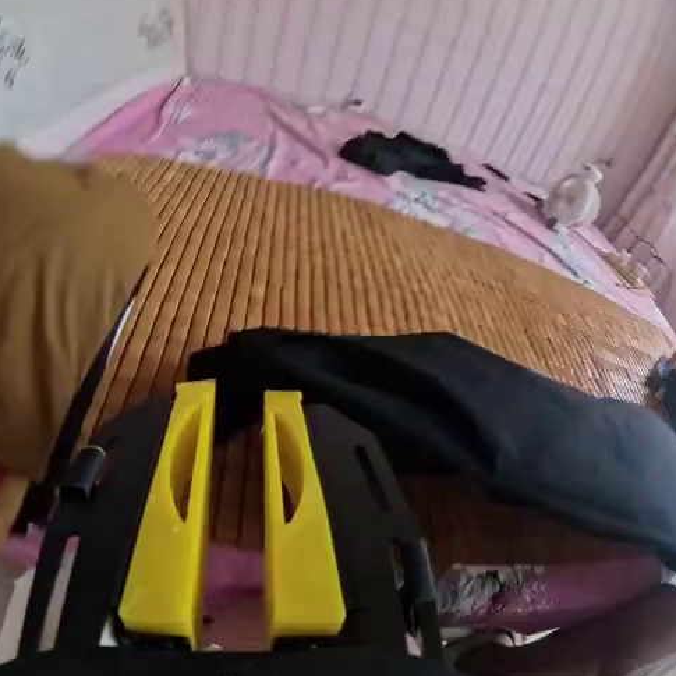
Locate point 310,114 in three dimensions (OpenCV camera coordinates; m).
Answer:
(-0.079, -1.002, 1.629)

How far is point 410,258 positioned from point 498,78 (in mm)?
1706

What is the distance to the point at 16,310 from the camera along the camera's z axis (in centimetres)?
24.6

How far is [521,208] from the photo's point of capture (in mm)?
1639

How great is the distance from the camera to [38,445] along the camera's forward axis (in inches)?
10.06

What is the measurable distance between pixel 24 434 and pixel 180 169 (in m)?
0.842

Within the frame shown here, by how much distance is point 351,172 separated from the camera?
1.210m

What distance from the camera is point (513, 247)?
1.251 metres

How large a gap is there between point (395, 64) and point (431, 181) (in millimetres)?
915

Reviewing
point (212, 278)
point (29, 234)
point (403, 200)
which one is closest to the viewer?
point (29, 234)

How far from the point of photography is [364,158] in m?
1.287

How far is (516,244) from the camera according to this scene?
4.194 ft

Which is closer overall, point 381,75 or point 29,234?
point 29,234

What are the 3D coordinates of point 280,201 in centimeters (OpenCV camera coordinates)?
(-12.6, -32.9, 91.1)

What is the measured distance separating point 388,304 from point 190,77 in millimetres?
1797

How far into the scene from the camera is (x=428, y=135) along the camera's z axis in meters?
2.058

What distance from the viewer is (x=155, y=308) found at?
1.769 feet

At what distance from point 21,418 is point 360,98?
86.19 inches

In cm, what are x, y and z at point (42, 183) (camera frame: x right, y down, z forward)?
(-25.9, -15.3, 27.6)

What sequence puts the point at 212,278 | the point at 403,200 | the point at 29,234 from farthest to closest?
the point at 403,200
the point at 212,278
the point at 29,234

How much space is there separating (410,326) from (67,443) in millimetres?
585

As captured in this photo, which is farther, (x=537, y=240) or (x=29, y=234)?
(x=537, y=240)

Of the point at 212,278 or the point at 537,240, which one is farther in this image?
the point at 537,240
